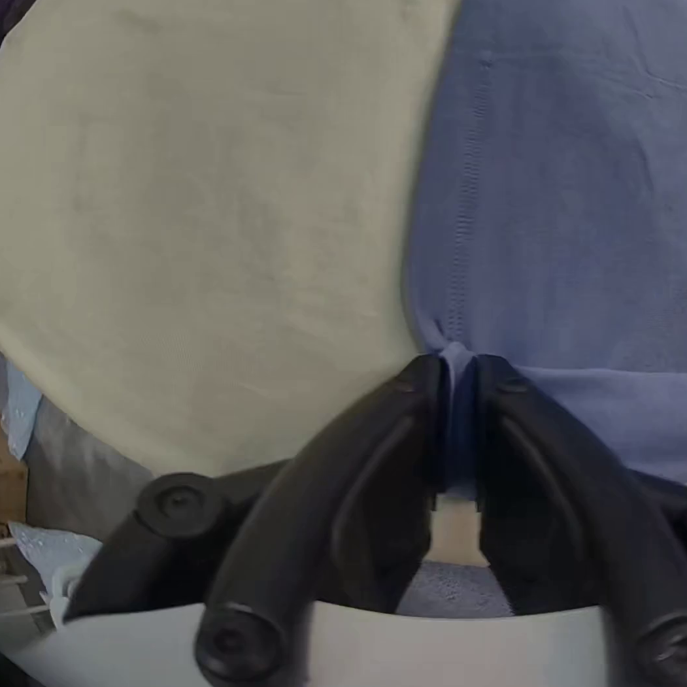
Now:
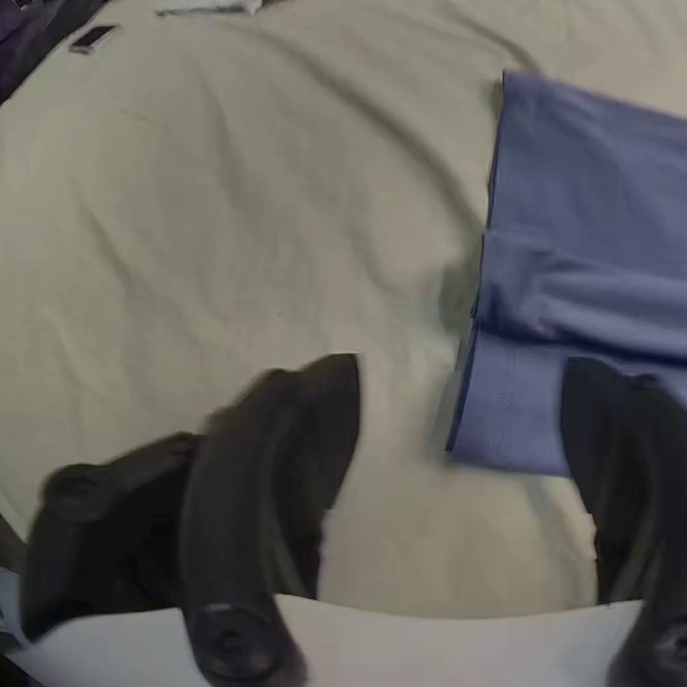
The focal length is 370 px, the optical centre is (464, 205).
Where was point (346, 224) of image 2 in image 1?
out of view
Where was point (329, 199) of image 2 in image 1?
out of view
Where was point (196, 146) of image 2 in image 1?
out of view
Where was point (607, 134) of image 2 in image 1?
out of view
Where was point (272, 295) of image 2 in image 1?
out of view
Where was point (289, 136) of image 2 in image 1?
out of view
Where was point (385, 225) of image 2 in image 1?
out of view
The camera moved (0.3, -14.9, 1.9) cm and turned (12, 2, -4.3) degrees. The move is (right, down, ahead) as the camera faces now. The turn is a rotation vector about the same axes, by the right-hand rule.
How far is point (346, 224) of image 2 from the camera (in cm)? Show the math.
In image 1: out of view, so can't triangulate
Depth ≈ 21.0 cm
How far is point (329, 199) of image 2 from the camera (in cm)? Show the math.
In image 1: out of view, so can't triangulate
Depth ≈ 21.9 cm
